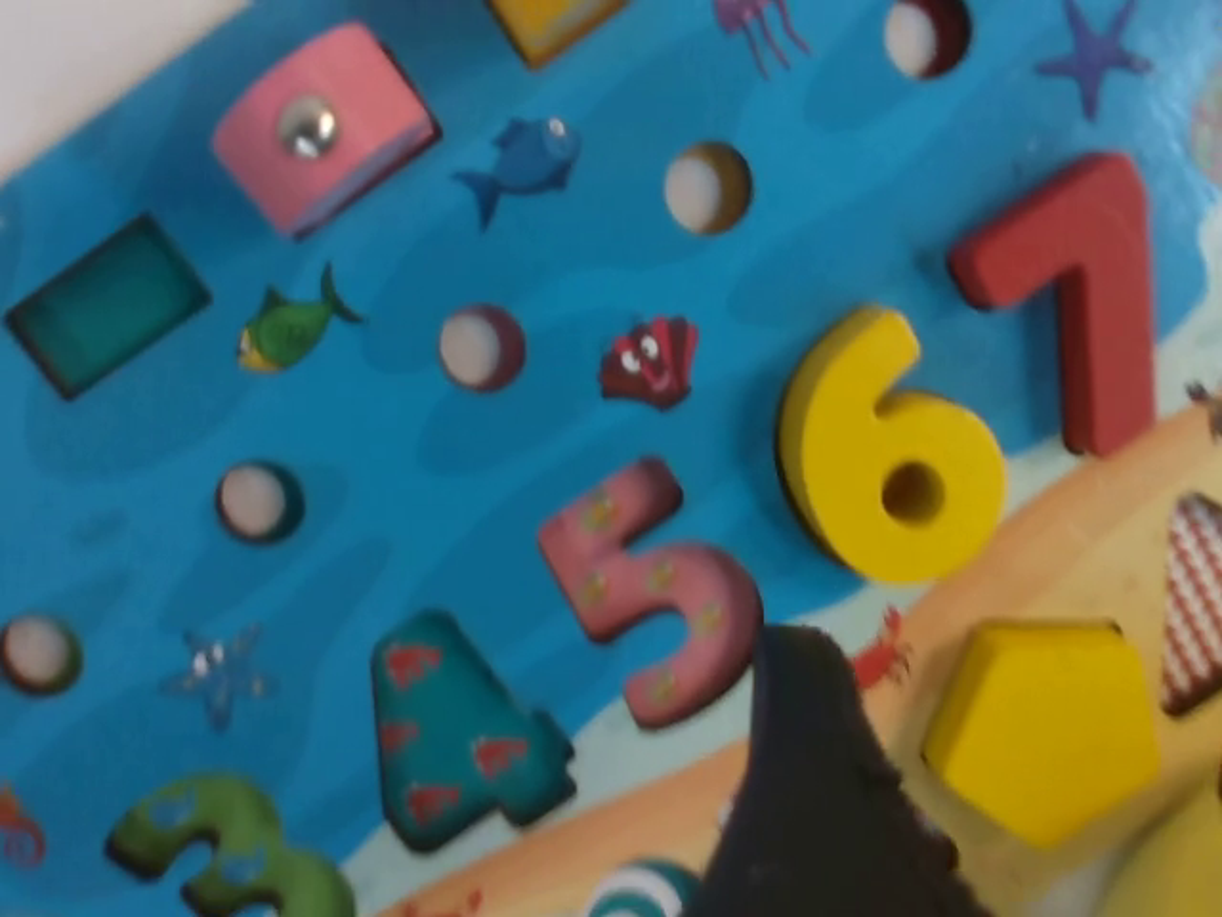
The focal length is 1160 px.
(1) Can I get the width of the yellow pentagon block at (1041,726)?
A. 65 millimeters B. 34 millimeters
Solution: B
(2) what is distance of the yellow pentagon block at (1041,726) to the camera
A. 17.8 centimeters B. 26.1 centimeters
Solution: A
